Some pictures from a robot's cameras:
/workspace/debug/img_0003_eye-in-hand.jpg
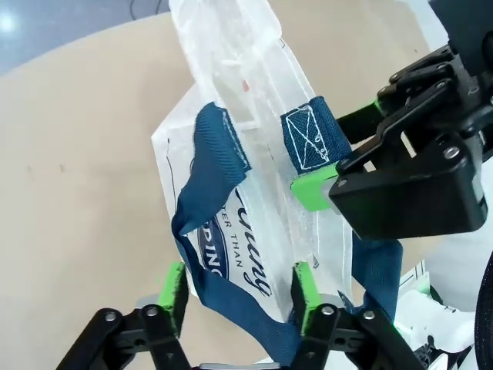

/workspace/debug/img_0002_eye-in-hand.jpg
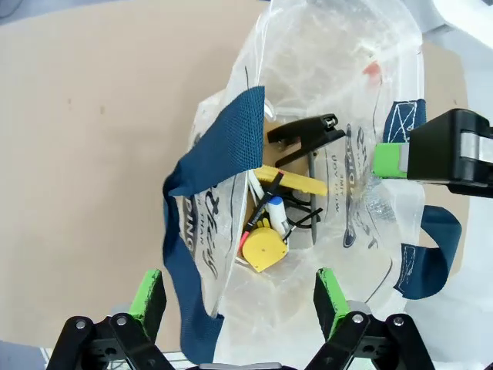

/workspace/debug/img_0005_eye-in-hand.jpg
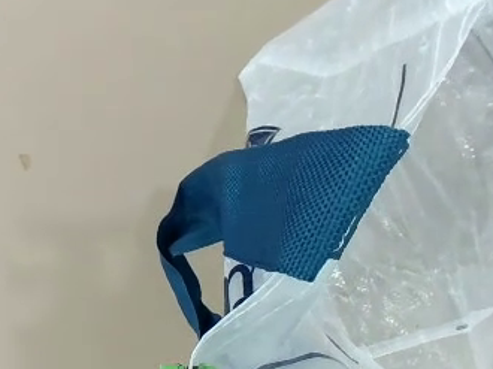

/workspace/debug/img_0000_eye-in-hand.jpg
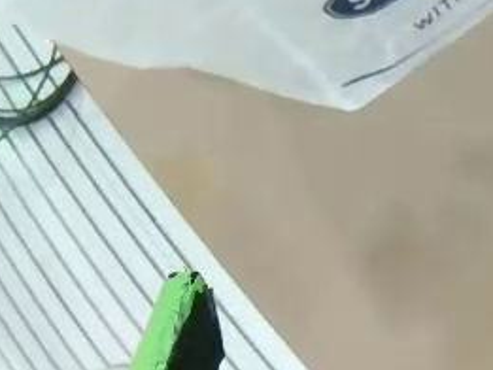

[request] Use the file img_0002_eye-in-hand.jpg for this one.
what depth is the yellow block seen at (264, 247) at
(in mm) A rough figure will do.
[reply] 391 mm.
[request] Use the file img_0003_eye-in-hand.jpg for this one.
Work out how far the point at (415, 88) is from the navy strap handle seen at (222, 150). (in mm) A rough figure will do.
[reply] 113 mm.
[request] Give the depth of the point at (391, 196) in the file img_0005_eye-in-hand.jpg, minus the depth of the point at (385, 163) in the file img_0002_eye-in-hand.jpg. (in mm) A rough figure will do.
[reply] 220 mm.
